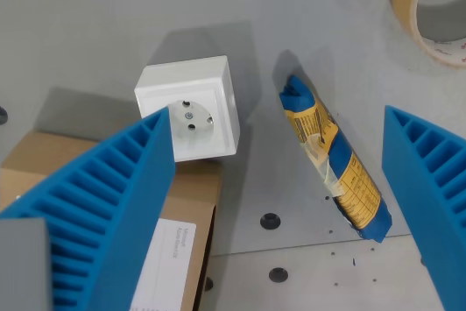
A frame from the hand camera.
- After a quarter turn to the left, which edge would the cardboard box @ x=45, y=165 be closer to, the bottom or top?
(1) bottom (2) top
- (1) bottom
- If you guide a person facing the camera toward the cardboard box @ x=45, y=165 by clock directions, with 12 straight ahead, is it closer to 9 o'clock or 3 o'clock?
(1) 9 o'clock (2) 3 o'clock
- (2) 3 o'clock
